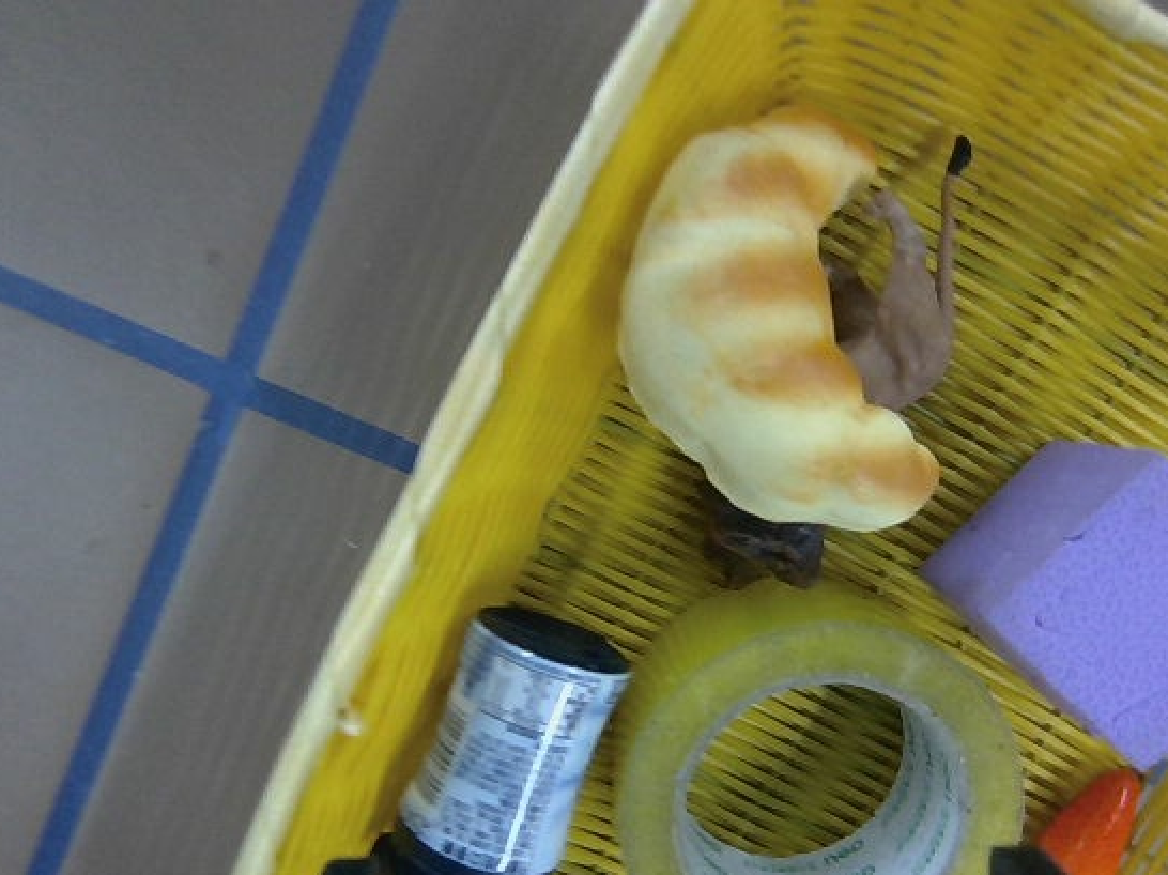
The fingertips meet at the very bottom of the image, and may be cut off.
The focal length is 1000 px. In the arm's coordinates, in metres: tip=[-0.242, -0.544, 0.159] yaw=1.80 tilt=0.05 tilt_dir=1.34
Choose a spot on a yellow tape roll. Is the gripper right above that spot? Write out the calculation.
Yellow tape roll: at (666, 737)
Where the gripper would land: (629, 658)
Error right in the image: about 0.009 m
Error up in the image: about -0.016 m
Image right, in the arm's axes = (cos(yaw), sin(yaw)) = (cos(1.80), sin(1.80)) = (-0.227, 0.974)
Image up, in the arm's axes = (-sin(yaw), cos(yaw)) = (-0.974, -0.227)
Move = error right * image right + error up * image up = 0.009 * (-0.227, 0.974) + (-0.016) * (-0.974, -0.227) = (0.014, 0.012) m
Target = tip + move = (-0.242, -0.544) + (0.014, 0.012) = (-0.228, -0.532) m
Distance to move = sqrt(0.014^2 + 0.012^2) = 0.018 m
Lined up (within 0.02 m)? 0.018 < 0.02, so yes
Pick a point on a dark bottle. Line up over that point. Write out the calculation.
Dark bottle: at (508, 769)
Where the gripper would land: (629, 658)
Error right in the image: about -0.034 m
Error up in the image: about -0.024 m
Image right, in the arm's axes = (cos(yaw), sin(yaw)) = (cos(1.80), sin(1.80)) = (-0.227, 0.974)
Image up, in the arm's axes = (-sin(yaw), cos(yaw)) = (-0.974, -0.227)
Move = error right * image right + error up * image up = -0.034 * (-0.227, 0.974) + (-0.024) * (-0.974, -0.227) = (0.031, -0.028) m
Target = tip + move = (-0.242, -0.544) + (0.031, -0.028) = (-0.211, -0.572) m
Distance to move = sqrt(0.031^2 + (-0.028)^2) = 0.042 m
Already lined up (within 0.02 m)? 0.042 >= 0.02, so no
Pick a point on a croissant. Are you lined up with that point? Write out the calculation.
Croissant: at (762, 321)
Where the gripper would land: (629, 658)
Error right in the image: about 0.030 m
Error up in the image: about 0.092 m
Image right, in the arm's axes = (cos(yaw), sin(yaw)) = (cos(1.80), sin(1.80)) = (-0.227, 0.974)
Image up, in the arm's axes = (-sin(yaw), cos(yaw)) = (-0.974, -0.227)
Move = error right * image right + error up * image up = 0.030 * (-0.227, 0.974) + 0.092 * (-0.974, -0.227) = (-0.096, 0.008) m
Target = tip + move = (-0.242, -0.544) + (-0.096, 0.008) = (-0.338, -0.536) m
Distance to move = sqrt((-0.096)^2 + 0.008^2) = 0.096 m
Lined up (within 0.02 m)? 0.096 >= 0.02, so no
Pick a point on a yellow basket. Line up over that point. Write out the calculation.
Yellow basket: at (493, 407)
Where the gripper would land: (629, 658)
Error right in the image: about -0.033 m
Error up in the image: about 0.073 m
Image right, in the arm's axes = (cos(yaw), sin(yaw)) = (cos(1.80), sin(1.80)) = (-0.227, 0.974)
Image up, in the arm's axes = (-sin(yaw), cos(yaw)) = (-0.974, -0.227)
Move = error right * image right + error up * image up = -0.033 * (-0.227, 0.974) + 0.073 * (-0.974, -0.227) = (-0.064, -0.049) m
Target = tip + move = (-0.242, -0.544) + (-0.064, -0.049) = (-0.306, -0.593) m
Distance to move = sqrt((-0.064)^2 + (-0.049)^2) = 0.081 m
Already lined up (within 0.02 m)? 0.081 >= 0.02, so no
